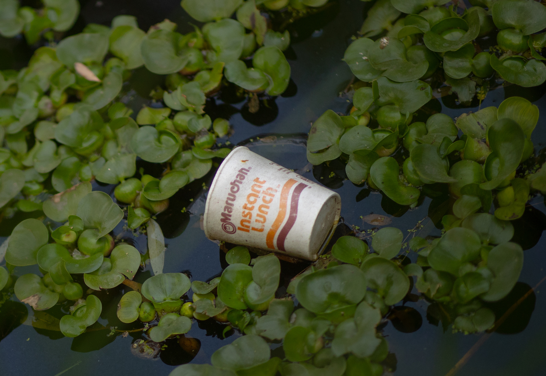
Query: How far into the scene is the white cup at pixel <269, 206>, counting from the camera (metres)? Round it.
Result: 0.39m.
